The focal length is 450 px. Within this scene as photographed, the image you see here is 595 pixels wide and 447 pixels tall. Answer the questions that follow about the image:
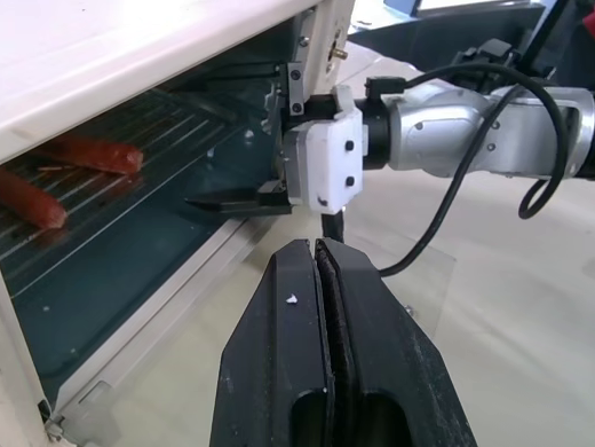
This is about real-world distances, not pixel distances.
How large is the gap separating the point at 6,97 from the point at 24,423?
0.136 metres

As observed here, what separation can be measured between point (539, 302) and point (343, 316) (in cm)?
36.3

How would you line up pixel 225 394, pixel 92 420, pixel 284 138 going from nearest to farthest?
pixel 225 394 → pixel 92 420 → pixel 284 138

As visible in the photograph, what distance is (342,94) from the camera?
279mm

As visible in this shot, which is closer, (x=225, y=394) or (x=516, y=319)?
(x=225, y=394)

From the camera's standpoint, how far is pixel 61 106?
12.6 centimetres

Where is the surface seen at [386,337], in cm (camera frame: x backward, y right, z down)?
(-6.8, 1.3, 1.7)

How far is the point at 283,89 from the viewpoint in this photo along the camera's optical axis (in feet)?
0.945

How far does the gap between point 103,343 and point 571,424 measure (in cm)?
29.4

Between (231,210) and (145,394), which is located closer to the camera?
(145,394)

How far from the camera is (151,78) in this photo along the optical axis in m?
0.156

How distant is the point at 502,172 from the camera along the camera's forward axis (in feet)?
0.976

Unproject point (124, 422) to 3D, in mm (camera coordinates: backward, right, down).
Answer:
(-233, -92, 106)

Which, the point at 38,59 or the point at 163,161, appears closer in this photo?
the point at 38,59

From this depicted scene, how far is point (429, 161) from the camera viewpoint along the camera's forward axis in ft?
0.954

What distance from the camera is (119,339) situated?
239 mm

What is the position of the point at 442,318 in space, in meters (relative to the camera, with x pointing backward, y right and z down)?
(-0.341, 0.107, 0.070)

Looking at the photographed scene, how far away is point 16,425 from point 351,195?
195 millimetres

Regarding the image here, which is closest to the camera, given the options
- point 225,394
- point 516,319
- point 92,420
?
point 225,394

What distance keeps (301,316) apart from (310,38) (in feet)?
0.869

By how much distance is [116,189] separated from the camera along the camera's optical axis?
26.8cm

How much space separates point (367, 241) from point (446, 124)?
132 millimetres

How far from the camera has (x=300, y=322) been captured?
0.227 ft
